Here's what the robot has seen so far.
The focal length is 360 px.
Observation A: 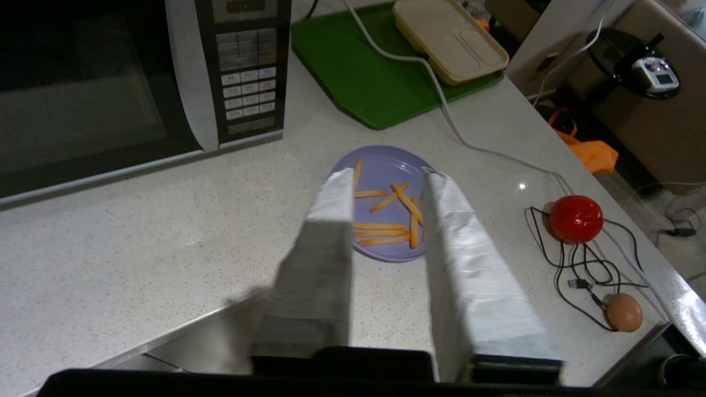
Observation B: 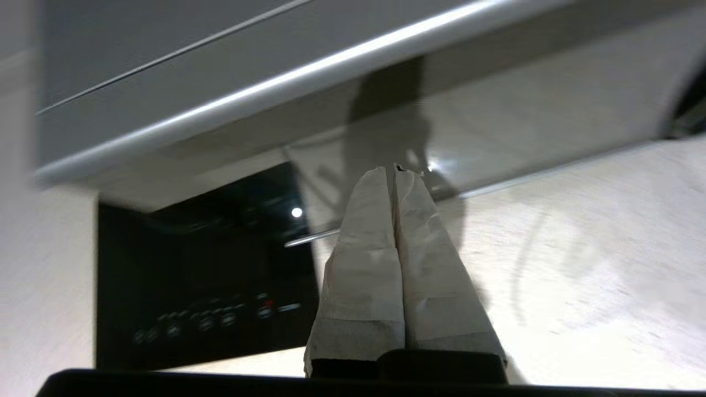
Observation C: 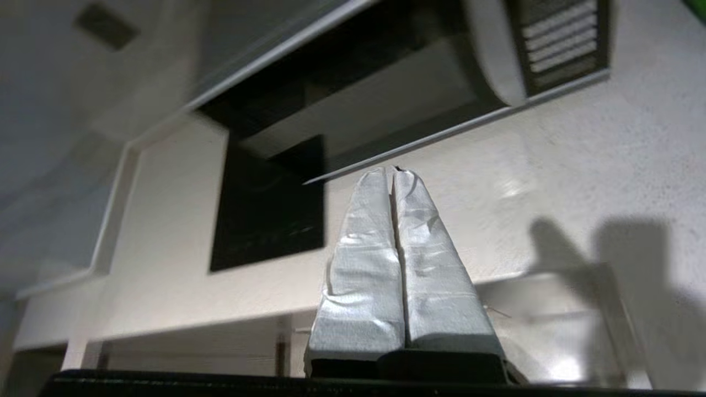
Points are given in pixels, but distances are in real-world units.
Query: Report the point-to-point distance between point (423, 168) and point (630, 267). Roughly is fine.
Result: 0.27 meters.
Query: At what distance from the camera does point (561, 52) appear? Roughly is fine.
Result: 0.36 meters.
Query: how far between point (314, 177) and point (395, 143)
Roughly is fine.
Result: 0.16 meters.
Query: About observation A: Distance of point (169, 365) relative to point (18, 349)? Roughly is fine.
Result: 0.15 meters.
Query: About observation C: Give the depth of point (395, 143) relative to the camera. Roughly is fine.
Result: 0.52 meters.
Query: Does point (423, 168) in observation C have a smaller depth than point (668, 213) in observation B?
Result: No.
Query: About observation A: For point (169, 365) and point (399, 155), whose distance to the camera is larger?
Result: Point (399, 155).
